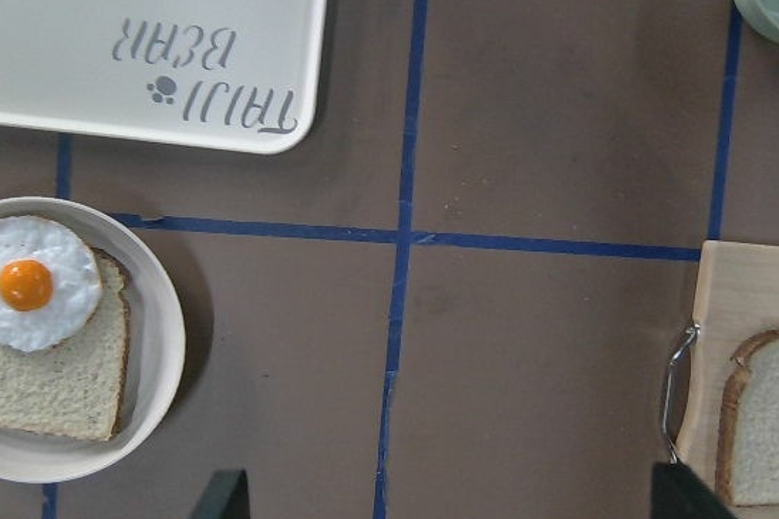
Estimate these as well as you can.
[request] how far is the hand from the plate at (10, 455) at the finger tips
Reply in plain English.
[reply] Distance is 42.0 cm.
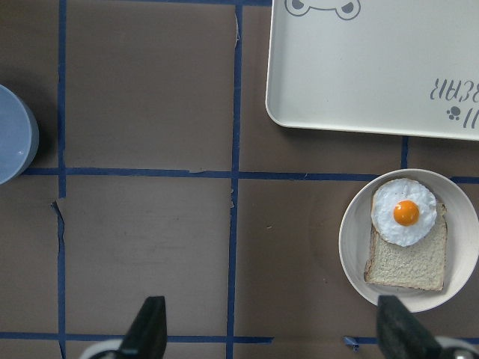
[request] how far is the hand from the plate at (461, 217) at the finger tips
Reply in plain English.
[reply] Distance is 43.1 cm.
